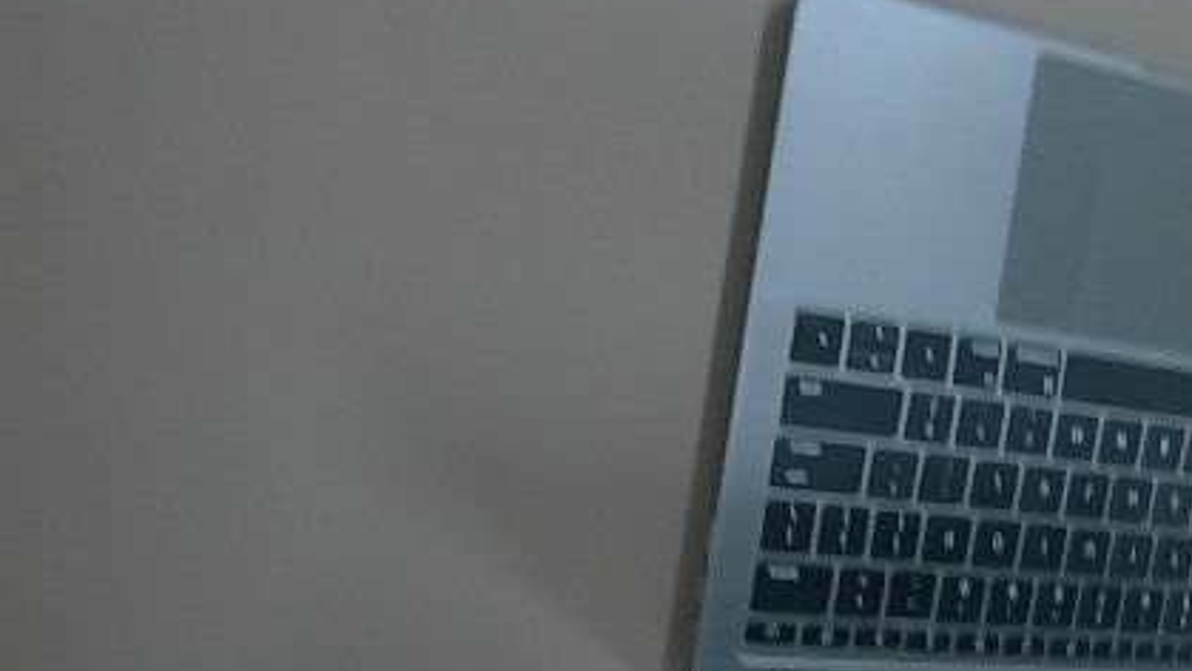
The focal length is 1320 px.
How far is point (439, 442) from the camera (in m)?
0.350
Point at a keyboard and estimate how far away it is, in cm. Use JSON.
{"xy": [1008, 501], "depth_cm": 41.4}
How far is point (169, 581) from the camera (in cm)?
32.8
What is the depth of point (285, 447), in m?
0.335
